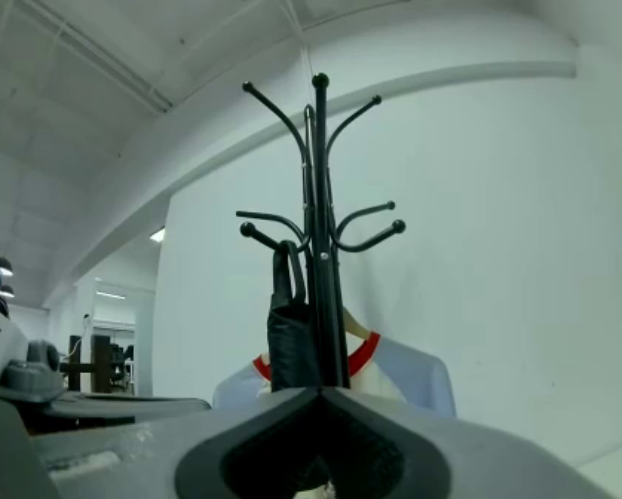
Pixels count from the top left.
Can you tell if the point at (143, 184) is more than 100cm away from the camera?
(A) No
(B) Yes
(B) Yes
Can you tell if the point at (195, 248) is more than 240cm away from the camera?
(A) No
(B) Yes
(A) No
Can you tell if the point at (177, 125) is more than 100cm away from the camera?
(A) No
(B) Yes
(B) Yes
